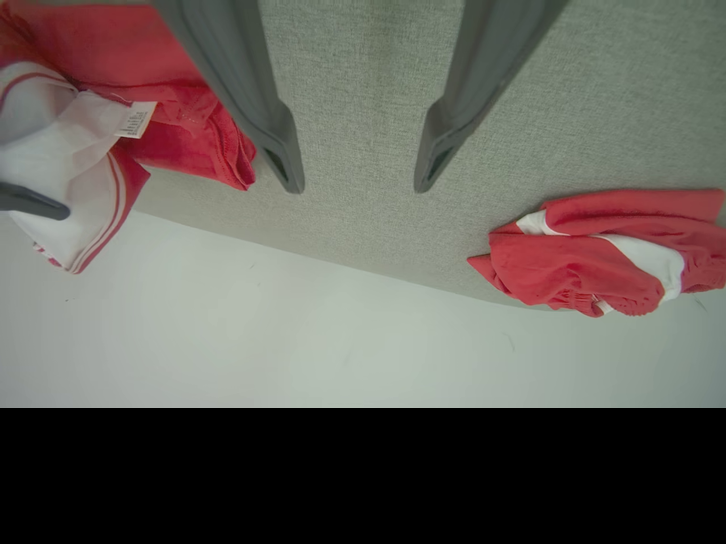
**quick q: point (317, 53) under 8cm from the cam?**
no

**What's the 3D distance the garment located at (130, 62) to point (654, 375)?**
89.1cm

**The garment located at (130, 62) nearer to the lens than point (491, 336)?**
yes

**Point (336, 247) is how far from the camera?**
36.1cm

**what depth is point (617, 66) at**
13.4cm

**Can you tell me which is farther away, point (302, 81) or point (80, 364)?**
point (80, 364)

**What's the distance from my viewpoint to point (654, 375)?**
49.9cm

